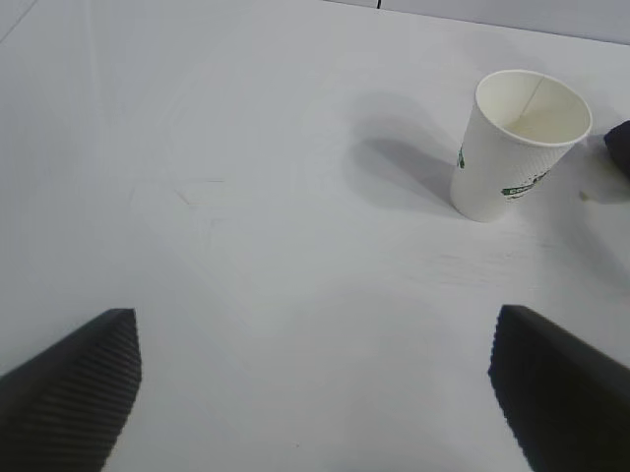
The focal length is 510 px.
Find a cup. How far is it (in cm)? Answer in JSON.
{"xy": [514, 147], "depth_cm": 38.2}
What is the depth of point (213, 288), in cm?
40.8
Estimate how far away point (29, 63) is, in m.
0.55
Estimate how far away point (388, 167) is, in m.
0.51
